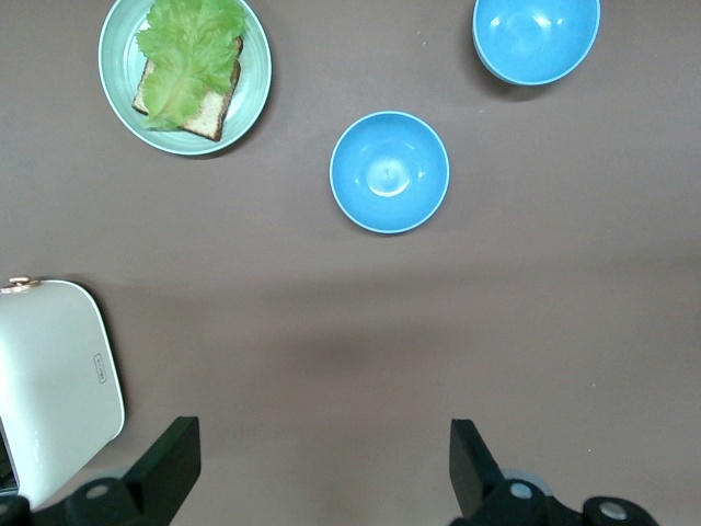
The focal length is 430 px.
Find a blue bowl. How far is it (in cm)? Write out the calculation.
Pixel: (390, 169)
Edge pixels: (389, 111), (389, 232)
Span in pixels = 232 − 111 = 121 px
True span ≈ 13.6 cm
Depth = focal length × true span / span in pixels = 430 × 13.6 / 121 = 48.3 cm
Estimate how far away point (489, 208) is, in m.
0.528
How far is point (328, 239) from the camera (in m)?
0.537
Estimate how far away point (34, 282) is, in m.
0.530
